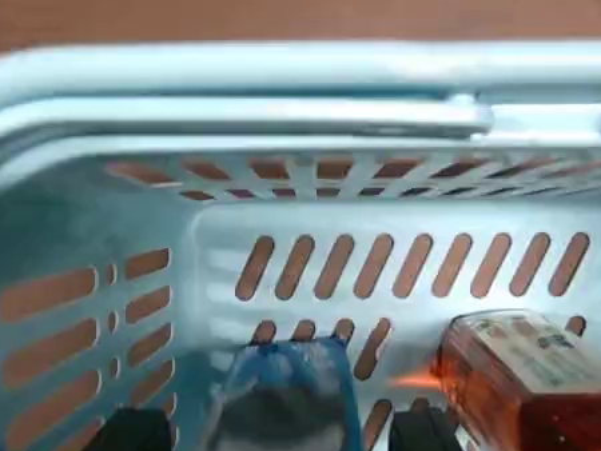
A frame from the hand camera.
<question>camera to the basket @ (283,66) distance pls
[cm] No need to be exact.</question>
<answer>That's 10 centimeters.</answer>
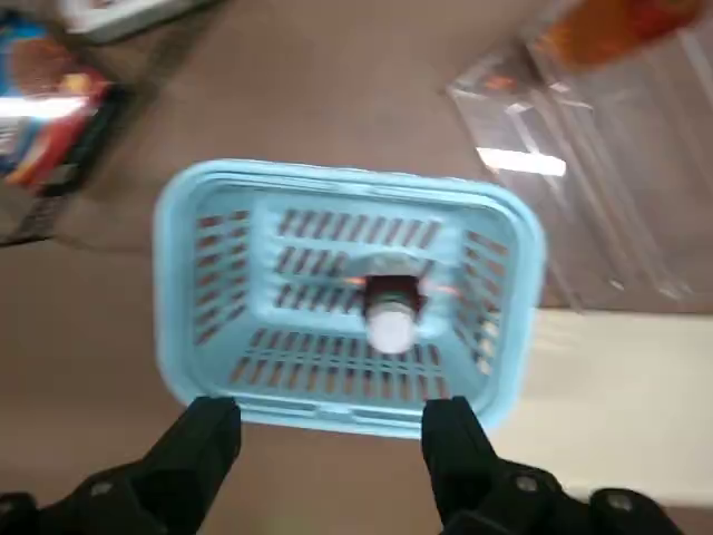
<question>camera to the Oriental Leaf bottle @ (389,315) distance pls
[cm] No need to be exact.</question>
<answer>That's 35 centimeters.</answer>
